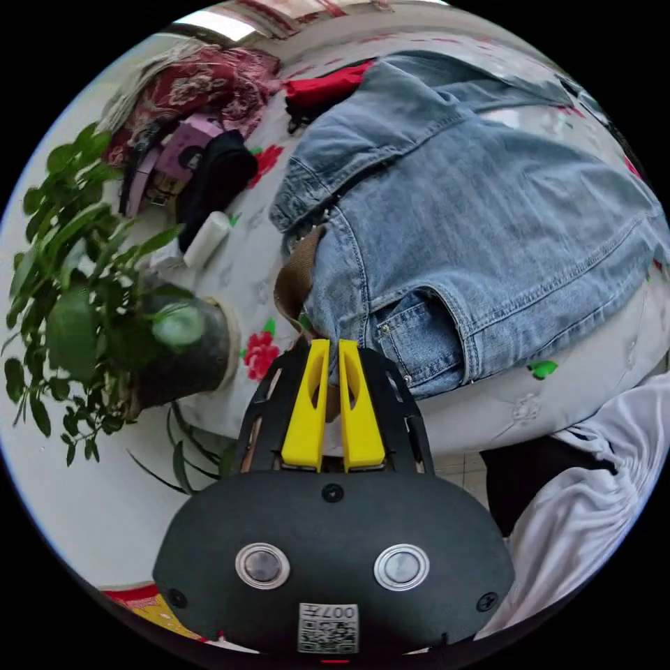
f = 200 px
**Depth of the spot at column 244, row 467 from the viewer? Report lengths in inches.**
That's 2.2 inches.

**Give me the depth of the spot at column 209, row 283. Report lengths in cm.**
Depth: 35.3 centimeters.

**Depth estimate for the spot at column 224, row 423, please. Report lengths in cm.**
Roughly 33.0 centimeters.

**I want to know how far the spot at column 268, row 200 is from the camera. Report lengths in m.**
0.278 meters.

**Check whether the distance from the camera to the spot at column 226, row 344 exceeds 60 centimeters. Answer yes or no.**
No

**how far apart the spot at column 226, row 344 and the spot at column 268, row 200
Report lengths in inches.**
Roughly 10.0 inches.

